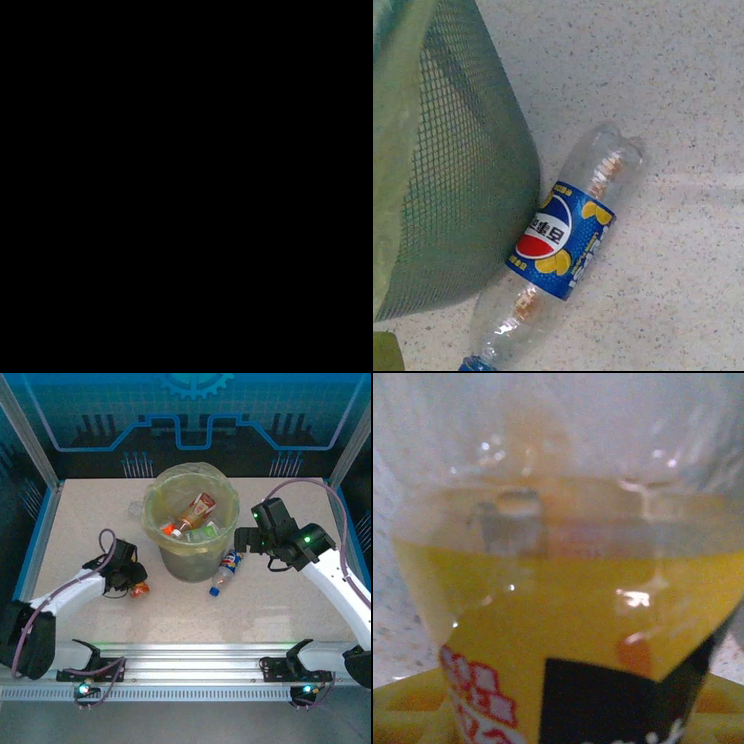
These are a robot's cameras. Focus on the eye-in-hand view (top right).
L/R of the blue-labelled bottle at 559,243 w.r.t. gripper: left
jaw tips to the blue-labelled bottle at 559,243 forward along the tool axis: 18.9 cm
